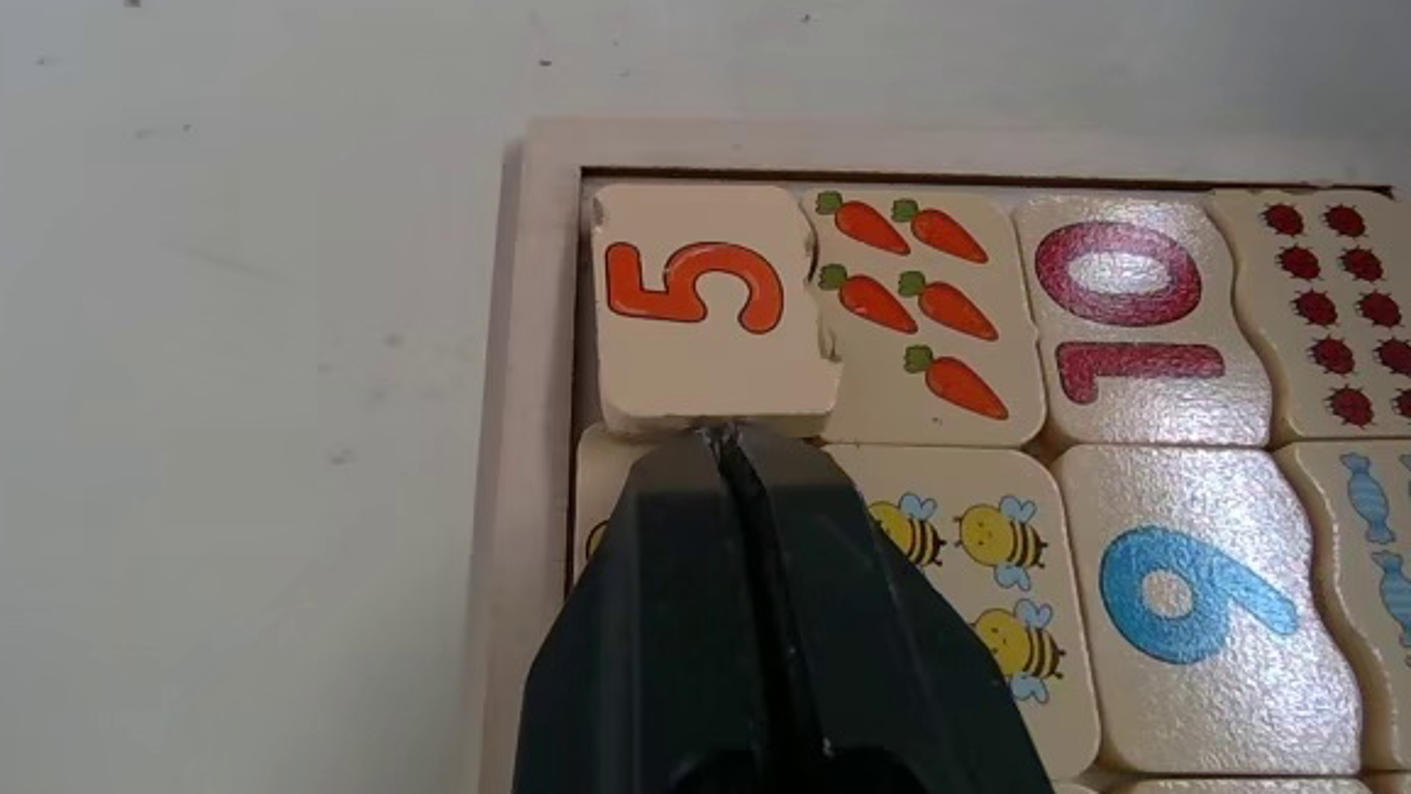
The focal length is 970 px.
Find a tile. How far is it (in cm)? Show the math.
Pixel: (1224, 677)
Edge pixels: (1184, 449), (1239, 772)
Span in pixels = √((1239 − 1184)² + (772 − 449)²) = 328 px
Physical span ≈ 3.5 cm
Distance = focal length × physical span / span in pixels = 970 × 3.5 / 328 = 10.4 cm
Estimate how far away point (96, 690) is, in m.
0.102
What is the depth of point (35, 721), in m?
0.100
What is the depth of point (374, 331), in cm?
12.2
